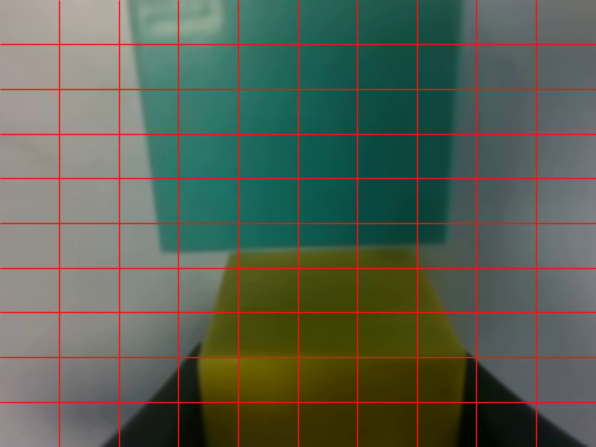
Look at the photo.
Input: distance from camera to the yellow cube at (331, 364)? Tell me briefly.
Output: 80 millimetres or so.
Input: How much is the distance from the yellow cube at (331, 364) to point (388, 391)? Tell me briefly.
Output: Estimated: 12 millimetres.
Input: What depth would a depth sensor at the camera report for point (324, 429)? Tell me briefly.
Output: Roughly 83 millimetres from the viewpoint.
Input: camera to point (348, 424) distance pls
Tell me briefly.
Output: Roughly 83 millimetres from the viewpoint.
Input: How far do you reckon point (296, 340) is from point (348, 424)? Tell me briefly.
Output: My estimate is 17 millimetres.
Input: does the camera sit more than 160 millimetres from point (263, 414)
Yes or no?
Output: No.
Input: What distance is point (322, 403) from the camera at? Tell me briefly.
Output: The camera is 82 millimetres from point (322, 403).
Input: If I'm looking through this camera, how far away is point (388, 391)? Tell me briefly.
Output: That's 81 millimetres.
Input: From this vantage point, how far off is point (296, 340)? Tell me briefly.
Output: Looks like 82 millimetres.
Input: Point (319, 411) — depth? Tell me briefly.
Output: The depth is 82 millimetres.
